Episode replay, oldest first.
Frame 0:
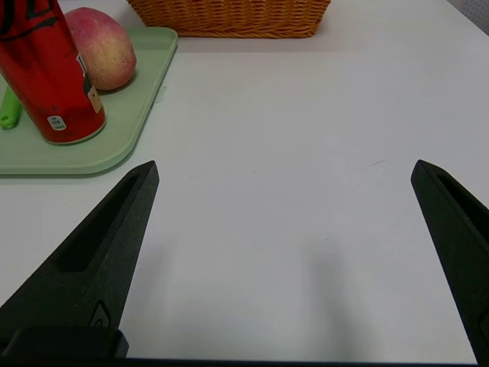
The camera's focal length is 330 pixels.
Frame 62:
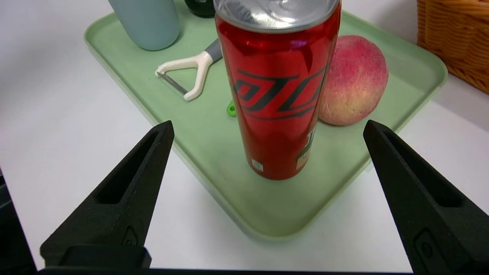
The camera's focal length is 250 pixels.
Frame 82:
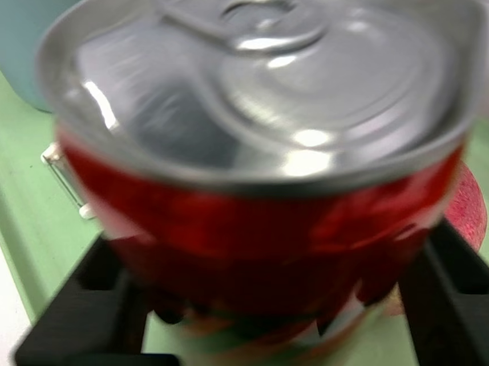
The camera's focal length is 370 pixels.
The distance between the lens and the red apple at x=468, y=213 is 0.146 m.
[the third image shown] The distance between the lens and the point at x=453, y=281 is 0.087 m.
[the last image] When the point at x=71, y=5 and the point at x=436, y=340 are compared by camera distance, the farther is the point at x=71, y=5.
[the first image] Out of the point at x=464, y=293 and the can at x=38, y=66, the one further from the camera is the can at x=38, y=66.
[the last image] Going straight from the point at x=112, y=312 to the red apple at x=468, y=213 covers 0.136 m.
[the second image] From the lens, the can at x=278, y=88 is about 0.116 m away.
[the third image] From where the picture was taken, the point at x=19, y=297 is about 0.179 m away.
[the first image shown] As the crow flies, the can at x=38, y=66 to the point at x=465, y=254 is 0.268 m.
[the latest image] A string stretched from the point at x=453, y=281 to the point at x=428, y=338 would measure 0.015 m.
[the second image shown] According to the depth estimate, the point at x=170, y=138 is 0.123 m from the camera.
